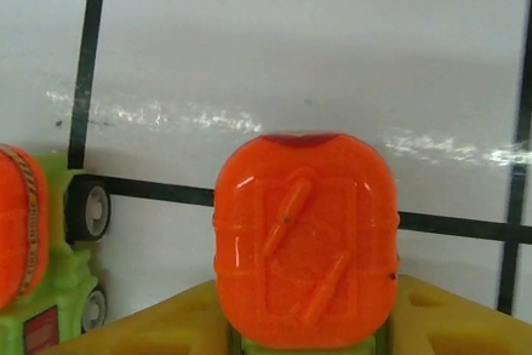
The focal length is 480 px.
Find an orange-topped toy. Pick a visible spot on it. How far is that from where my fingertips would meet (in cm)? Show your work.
Where the fingertips would meet: at (308, 307), depth ≈ 9.3 cm
Orange-topped toy: at (304, 201), depth ≈ 6.5 cm
Forward = object depth − fingertip depth = 6.5 − 9.3 = -2.8 cm
Right of the fingertips ≈ -0.1 cm
Down from the fingertips ≈ -2.5 cm
Distance = √(forward² + right² + down²) = √((-2.8)² + (-0.1)² + (-2.5)²) = 3.8 cm
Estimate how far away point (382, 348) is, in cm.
7.7
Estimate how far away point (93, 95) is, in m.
0.110
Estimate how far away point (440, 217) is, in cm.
10.6
